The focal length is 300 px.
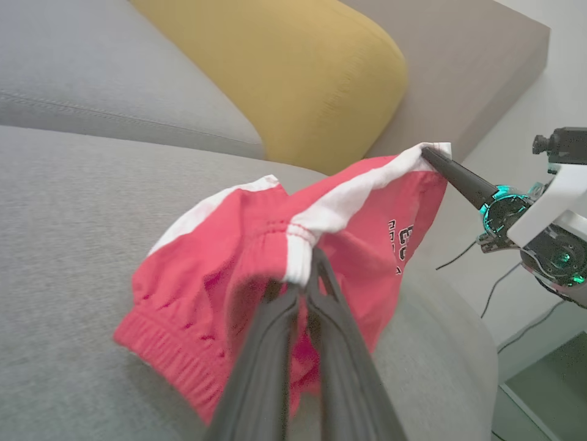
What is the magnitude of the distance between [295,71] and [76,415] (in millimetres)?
697

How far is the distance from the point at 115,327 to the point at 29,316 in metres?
0.039

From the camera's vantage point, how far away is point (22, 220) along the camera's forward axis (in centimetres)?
18.5

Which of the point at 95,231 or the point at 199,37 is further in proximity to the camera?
the point at 199,37

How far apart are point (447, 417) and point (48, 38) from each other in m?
0.745

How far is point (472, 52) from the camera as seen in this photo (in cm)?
74.3

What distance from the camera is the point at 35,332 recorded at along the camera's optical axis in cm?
14.1

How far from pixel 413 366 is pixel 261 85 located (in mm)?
667

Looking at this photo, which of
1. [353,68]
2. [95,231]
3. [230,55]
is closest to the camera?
[95,231]

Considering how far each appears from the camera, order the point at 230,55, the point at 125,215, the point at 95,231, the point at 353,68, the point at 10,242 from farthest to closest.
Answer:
1. the point at 230,55
2. the point at 353,68
3. the point at 125,215
4. the point at 95,231
5. the point at 10,242

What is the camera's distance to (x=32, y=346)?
0.443 feet

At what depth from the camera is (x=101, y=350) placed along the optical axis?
151 millimetres

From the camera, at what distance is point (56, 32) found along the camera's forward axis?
49.9cm

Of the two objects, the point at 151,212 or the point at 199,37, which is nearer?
the point at 151,212

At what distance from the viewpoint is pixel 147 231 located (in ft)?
0.767

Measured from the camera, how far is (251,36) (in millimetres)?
736

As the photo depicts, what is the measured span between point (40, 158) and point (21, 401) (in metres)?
0.202

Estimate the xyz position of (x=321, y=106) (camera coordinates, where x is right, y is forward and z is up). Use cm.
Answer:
(6.4, 67.8, 25.6)

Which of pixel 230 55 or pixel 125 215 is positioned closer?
pixel 125 215

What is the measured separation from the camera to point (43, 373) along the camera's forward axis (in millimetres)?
130

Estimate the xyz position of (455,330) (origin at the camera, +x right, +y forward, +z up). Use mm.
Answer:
(245, 435, -167)

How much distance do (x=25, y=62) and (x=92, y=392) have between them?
473 millimetres

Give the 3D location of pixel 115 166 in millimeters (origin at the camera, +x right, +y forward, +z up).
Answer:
(-168, 287, 51)
